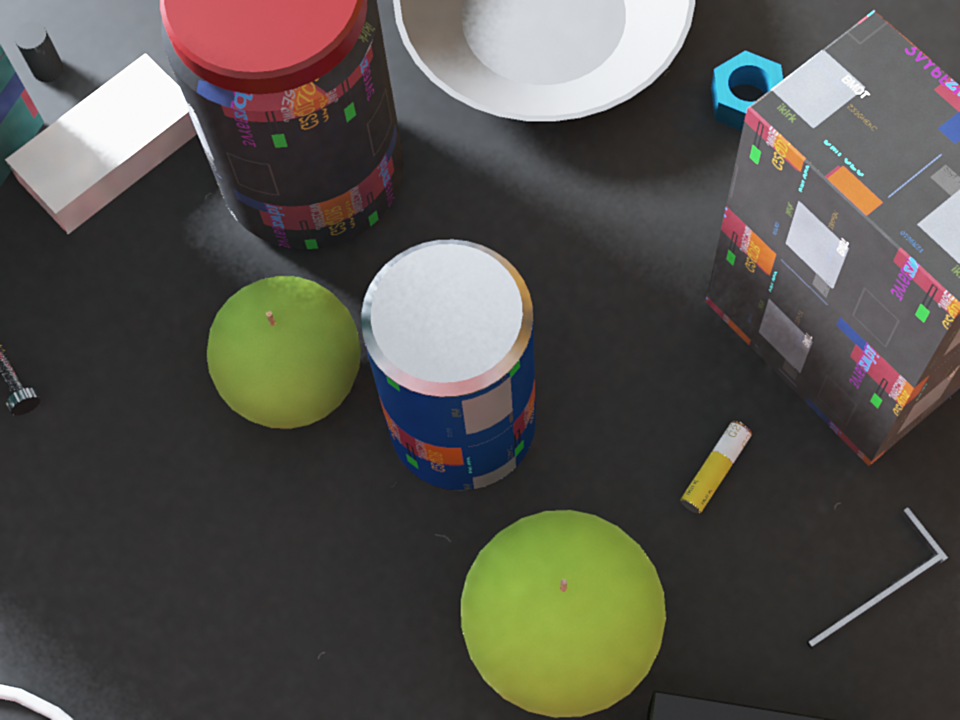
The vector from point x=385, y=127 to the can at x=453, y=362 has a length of 6.0 in.
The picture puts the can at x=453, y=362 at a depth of 23.2 in.
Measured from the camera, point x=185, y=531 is 27.4 in away.
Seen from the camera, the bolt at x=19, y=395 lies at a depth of 27.9 in.
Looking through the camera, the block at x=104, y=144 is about 29.5 in away.
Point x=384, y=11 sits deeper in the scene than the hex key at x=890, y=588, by 5.1 in.
